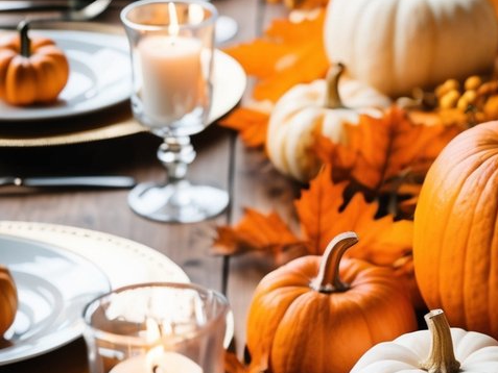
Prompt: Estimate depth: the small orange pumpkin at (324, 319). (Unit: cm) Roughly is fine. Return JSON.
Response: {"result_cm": 158}

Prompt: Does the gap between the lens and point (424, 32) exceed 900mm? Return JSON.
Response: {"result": true}

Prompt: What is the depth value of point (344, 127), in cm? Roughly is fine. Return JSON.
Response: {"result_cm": 186}

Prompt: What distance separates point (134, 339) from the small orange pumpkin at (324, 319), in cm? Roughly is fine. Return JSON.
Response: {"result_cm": 21}

